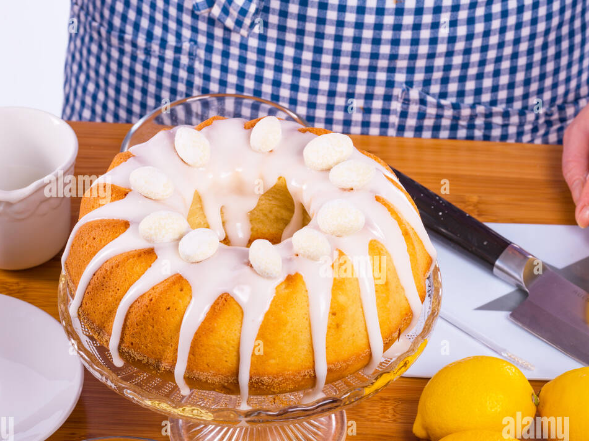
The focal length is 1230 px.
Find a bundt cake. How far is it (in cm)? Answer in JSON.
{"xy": [248, 257], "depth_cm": 73.4}
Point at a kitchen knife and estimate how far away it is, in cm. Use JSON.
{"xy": [562, 303], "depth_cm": 92.8}
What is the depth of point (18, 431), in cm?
80.0
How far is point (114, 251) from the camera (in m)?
0.736
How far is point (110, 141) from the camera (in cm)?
103.8
